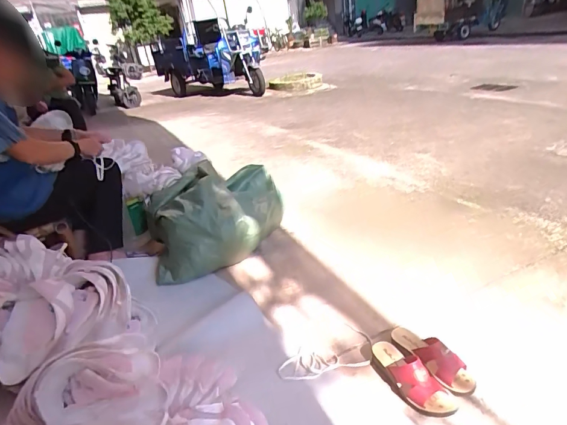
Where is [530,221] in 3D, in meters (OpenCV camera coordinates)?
(1.019, 0.039, 1.549)

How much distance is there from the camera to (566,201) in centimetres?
167.5

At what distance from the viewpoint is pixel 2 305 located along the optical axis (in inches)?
33.99

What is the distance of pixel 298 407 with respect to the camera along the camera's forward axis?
0.870 m

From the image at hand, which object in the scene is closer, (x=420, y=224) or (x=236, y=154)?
(x=420, y=224)

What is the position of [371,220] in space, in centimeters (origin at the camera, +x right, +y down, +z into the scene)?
(41.3, 3.6, 176.9)

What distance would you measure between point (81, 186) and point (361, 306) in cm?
105.6

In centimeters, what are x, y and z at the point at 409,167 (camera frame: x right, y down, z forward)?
(74.2, -26.5, 221.5)

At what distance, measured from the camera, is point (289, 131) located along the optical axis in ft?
9.593

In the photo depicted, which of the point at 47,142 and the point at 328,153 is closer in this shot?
the point at 47,142

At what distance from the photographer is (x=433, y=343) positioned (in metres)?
0.919

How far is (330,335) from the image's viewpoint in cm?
105.8

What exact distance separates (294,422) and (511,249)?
1037mm

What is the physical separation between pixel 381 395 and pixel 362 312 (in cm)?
29.0

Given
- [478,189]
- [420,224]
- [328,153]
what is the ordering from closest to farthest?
[420,224], [478,189], [328,153]

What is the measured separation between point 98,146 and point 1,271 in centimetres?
59.3

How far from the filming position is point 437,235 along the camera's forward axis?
1.564 m

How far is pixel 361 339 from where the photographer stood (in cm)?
103.6

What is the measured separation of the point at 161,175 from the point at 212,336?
44.48 inches

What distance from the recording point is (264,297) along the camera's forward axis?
123.6 cm

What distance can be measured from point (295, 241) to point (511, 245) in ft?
2.679

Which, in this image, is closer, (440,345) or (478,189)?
(440,345)

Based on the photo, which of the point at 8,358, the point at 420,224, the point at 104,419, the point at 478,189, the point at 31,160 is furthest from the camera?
the point at 478,189
